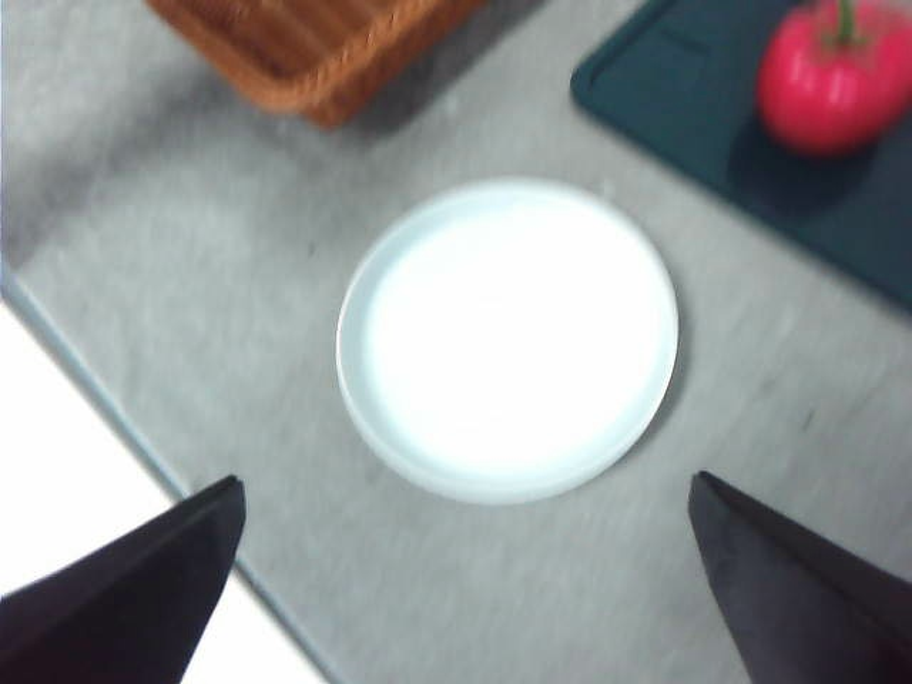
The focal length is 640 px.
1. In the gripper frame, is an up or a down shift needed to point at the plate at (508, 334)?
down
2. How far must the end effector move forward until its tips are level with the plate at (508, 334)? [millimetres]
236 millimetres
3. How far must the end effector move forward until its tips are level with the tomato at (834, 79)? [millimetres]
239 millimetres
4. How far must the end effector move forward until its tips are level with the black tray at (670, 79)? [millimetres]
333 millimetres
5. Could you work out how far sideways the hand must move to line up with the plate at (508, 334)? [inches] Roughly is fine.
right by 1 inch
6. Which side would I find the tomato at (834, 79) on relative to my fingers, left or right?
right
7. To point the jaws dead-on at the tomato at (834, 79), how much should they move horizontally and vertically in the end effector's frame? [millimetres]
right by 181 millimetres, then up by 77 millimetres
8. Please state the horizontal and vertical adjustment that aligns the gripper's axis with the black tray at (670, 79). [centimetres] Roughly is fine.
right by 13 centimetres, then up by 8 centimetres
